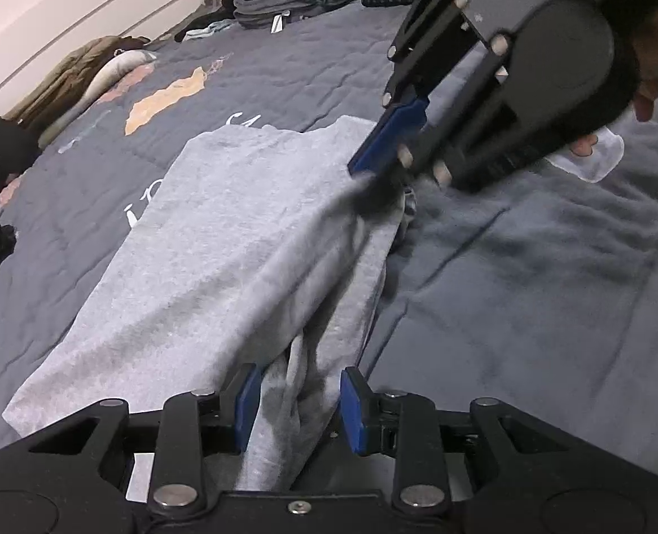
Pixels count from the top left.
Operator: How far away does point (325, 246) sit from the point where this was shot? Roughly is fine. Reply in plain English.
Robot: 21 cm, roughly.
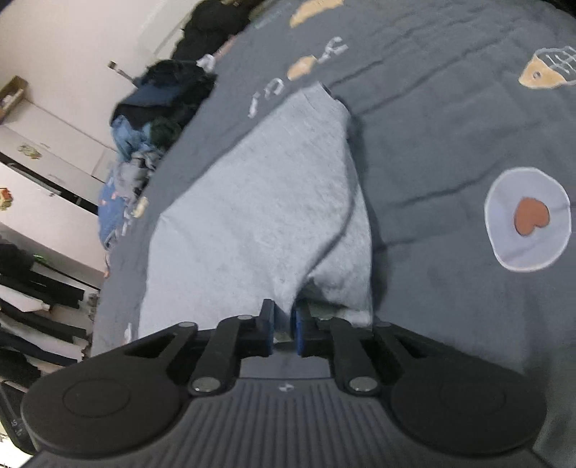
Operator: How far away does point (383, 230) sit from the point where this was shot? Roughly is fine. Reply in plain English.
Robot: 18 cm, roughly.
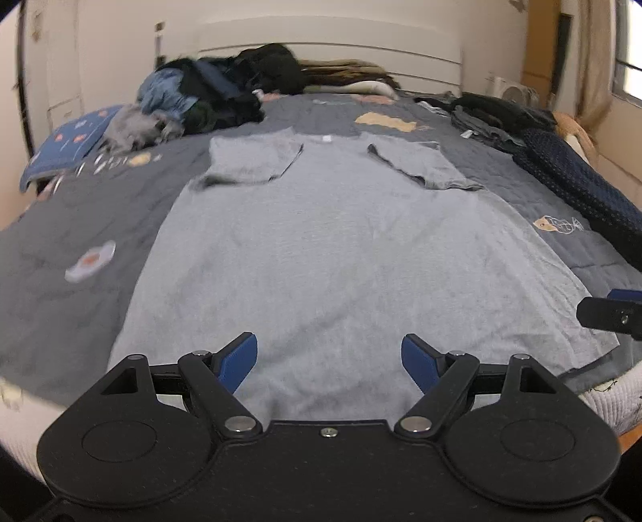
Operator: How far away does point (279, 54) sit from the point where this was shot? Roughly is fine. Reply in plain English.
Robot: 126 cm, roughly.
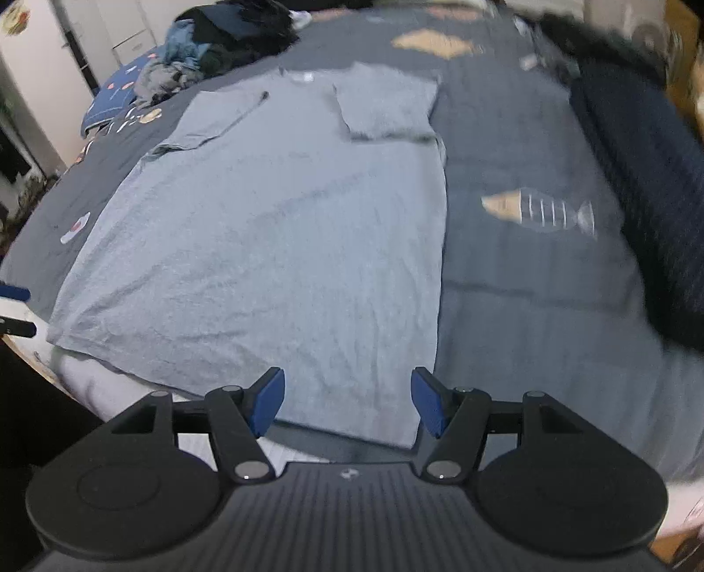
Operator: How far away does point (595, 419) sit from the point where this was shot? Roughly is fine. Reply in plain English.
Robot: 19 cm, roughly.
